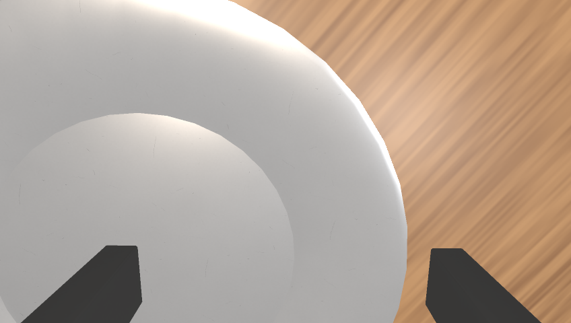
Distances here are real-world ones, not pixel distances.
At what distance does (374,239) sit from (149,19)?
12.8 cm

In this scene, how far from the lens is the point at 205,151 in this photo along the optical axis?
0.169 m

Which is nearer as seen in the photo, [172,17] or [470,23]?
[172,17]

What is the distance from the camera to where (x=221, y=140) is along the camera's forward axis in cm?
16.9

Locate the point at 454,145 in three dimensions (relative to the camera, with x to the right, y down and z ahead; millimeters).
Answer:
(77, -8, 183)

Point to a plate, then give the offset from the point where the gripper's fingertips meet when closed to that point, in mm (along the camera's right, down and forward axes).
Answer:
(191,165), offset (-40, -30, 61)

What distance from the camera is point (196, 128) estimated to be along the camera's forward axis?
16.7 cm

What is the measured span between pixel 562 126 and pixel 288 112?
13.0cm

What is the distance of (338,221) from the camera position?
17.5cm

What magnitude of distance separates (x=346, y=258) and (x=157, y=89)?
0.109 metres

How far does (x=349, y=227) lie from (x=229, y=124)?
0.227 feet

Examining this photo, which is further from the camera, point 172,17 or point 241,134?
point 241,134

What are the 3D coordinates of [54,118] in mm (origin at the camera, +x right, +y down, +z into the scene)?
(-92, -17, 159)

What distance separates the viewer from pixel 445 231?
193mm

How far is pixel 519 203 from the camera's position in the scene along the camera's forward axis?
0.193 meters

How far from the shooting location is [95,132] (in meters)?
0.164

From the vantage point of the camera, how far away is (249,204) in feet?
0.580
